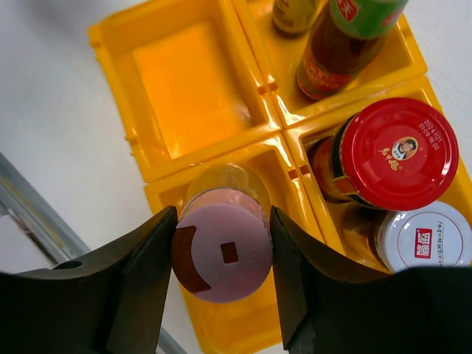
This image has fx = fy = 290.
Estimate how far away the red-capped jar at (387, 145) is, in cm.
16.5
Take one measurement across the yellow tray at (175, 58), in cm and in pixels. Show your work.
True size ≈ 11.6 cm
Edges: (117, 103), (251, 52)
Size in the image = √((251 - 117)² + (103 - 52)²) = 143 px
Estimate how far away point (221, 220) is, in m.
0.120
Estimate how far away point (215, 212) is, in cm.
12.0
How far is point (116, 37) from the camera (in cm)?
27.5
